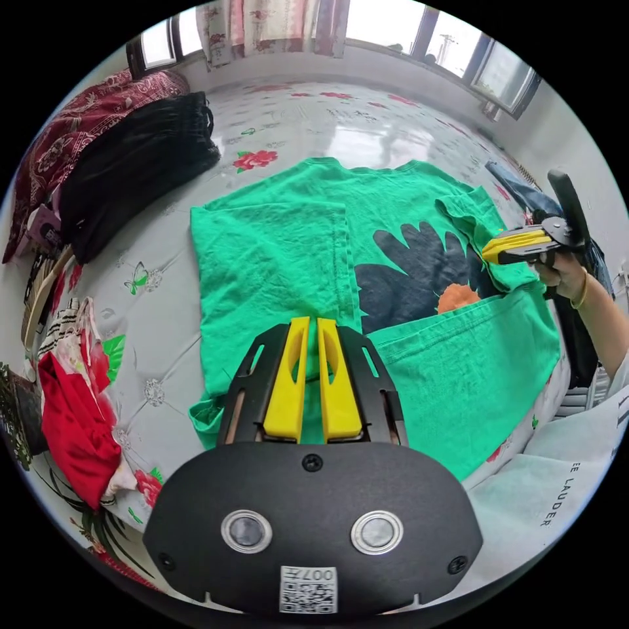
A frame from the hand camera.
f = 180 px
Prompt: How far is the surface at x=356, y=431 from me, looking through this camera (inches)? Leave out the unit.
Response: 2.4

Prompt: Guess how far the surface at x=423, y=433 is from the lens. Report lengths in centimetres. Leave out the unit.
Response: 13.7

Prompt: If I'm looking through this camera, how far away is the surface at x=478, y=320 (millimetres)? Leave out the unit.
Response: 162

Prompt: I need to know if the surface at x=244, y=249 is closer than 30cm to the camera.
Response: yes

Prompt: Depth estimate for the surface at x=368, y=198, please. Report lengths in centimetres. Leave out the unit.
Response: 19.7

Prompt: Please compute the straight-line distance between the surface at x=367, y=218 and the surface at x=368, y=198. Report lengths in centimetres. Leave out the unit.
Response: 3.7

